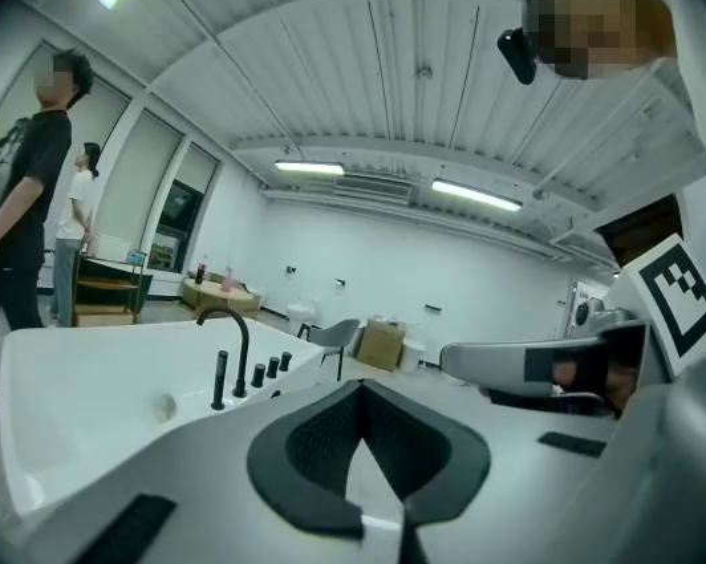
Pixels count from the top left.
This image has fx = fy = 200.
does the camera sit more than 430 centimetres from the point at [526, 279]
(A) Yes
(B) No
(B)
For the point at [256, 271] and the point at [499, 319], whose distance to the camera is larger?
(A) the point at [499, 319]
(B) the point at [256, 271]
(B)
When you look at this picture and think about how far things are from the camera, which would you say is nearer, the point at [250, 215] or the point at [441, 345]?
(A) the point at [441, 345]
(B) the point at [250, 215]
(A)
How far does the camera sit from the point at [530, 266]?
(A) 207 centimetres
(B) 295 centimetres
(B)
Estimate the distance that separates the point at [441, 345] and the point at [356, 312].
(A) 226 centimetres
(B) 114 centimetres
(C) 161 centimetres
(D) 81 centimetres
(C)
